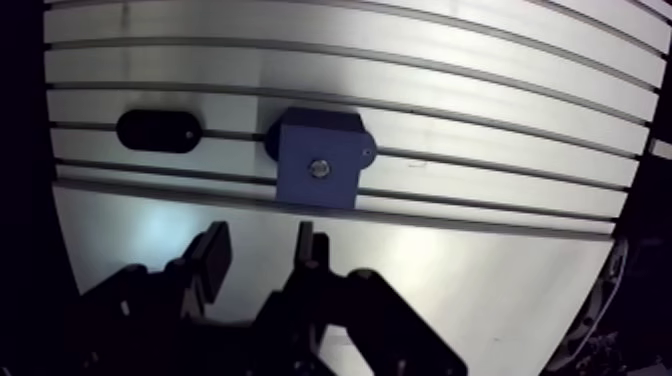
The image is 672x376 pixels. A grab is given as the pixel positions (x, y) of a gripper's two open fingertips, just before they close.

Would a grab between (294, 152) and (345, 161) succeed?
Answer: No

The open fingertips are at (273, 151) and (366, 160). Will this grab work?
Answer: Yes

